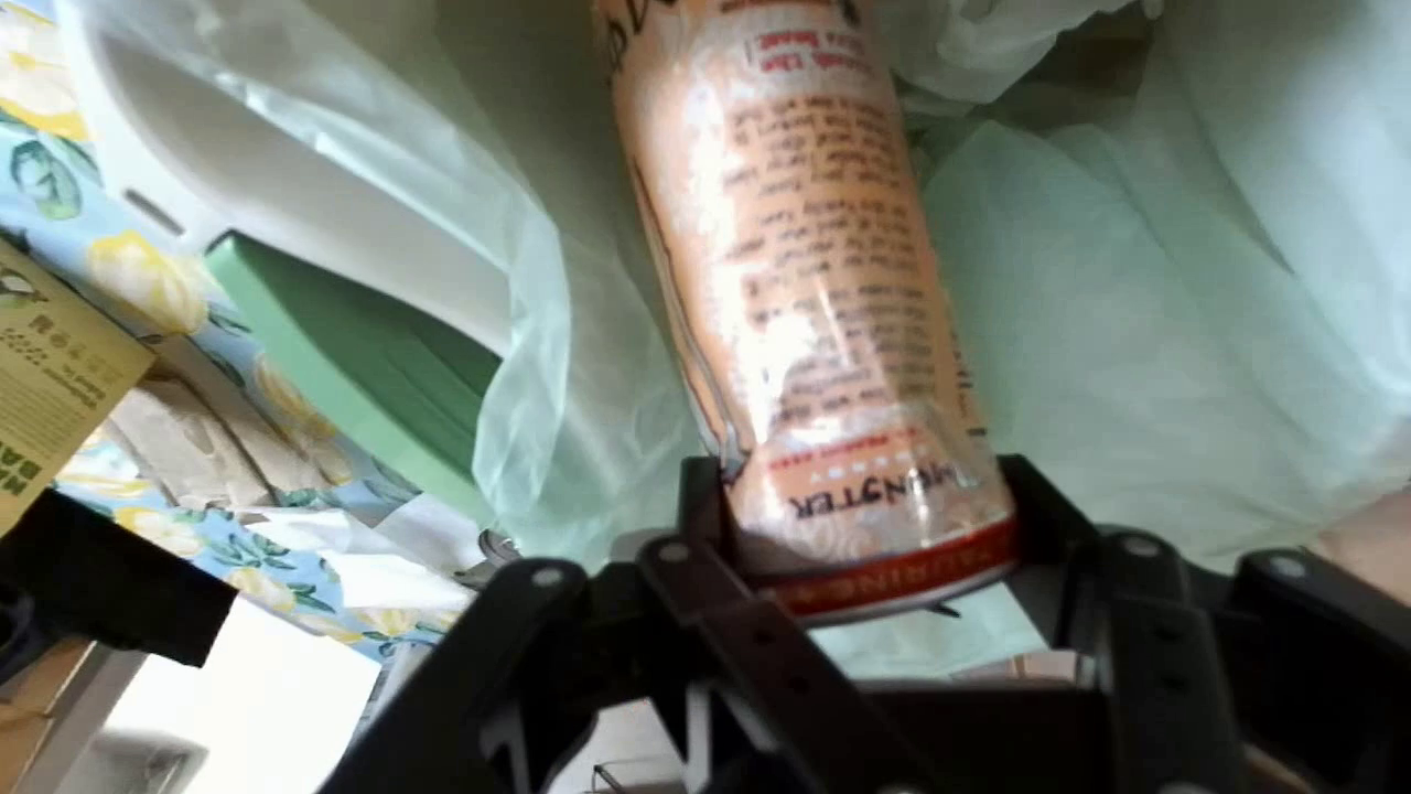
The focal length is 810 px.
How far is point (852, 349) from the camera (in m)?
0.136
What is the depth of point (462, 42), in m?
0.148
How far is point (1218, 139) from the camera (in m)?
0.194
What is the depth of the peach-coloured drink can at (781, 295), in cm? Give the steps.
Actual span: about 5.0 cm
Opposite edges: (671, 328), (933, 252)
Apparent span = sqrt((933 - 671)^2 + (328 - 252)^2) = 273 px
Depth = focal length * actual span / apparent span = 810 * 5.0 / 273 = 14.8 cm
